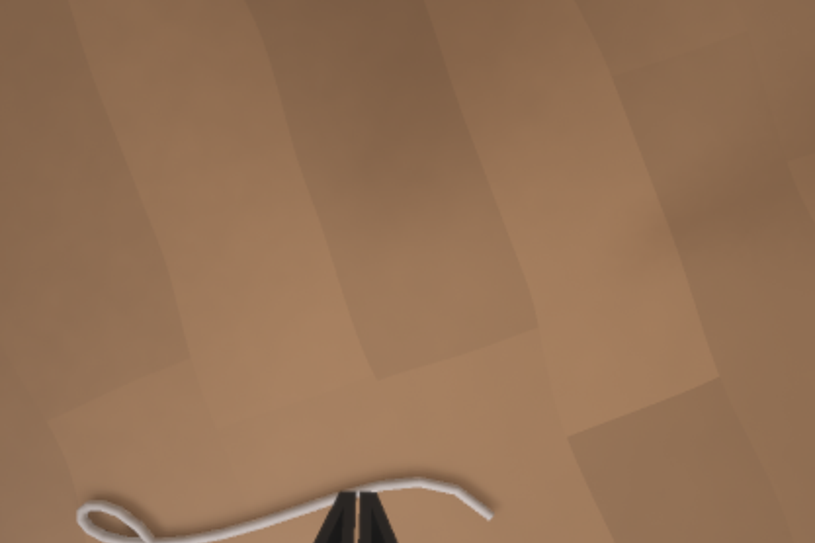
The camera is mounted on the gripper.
Hey, is point <696, 272> within 30cm of your fingertips right now? Answer yes or no. Yes
Is point <116, 168> located on the left relative to the gripper in this image? Answer yes or no. Yes
I'm teleoperating. How do I nudge the gripper in its own frame to get to point <724, 297>? No need to be exact. 13cm right, 1cm up, 11cm forward
